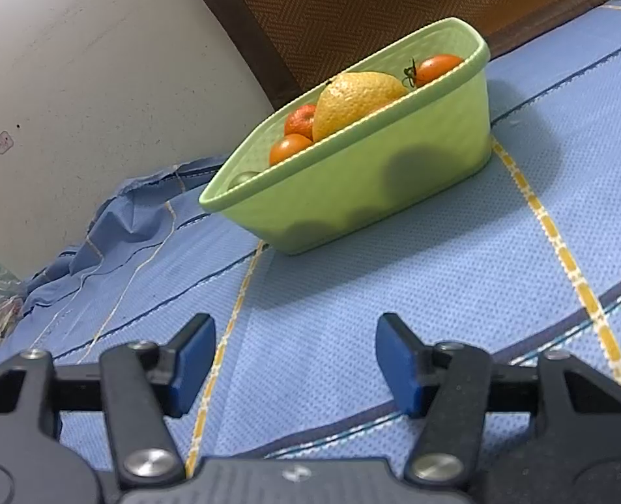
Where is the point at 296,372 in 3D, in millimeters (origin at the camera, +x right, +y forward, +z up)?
(-5, 191, -49)

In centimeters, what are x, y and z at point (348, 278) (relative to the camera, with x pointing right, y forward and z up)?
(1.7, 22.5, -1.2)

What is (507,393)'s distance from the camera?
88mm

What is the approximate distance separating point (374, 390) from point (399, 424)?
19mm

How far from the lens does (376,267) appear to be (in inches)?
8.61

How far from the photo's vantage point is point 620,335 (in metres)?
0.115

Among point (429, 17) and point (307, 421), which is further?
point (429, 17)

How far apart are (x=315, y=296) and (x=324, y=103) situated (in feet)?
0.373

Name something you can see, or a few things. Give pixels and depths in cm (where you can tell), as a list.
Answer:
- yellow citrus (358, 98): 26.0 cm
- green basket (371, 182): 23.2 cm
- small tomato (436, 68)

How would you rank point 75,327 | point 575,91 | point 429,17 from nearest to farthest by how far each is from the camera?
point 575,91
point 75,327
point 429,17

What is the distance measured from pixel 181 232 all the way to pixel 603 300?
1.349 ft

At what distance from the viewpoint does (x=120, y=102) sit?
0.548 metres

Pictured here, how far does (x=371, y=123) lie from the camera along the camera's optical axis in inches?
8.08

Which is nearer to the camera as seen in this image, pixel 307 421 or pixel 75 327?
pixel 307 421

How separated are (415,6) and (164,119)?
12.78 inches

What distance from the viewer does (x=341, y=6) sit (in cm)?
47.1

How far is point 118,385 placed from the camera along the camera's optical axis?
3.12 inches

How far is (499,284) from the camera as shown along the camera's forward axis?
164 millimetres
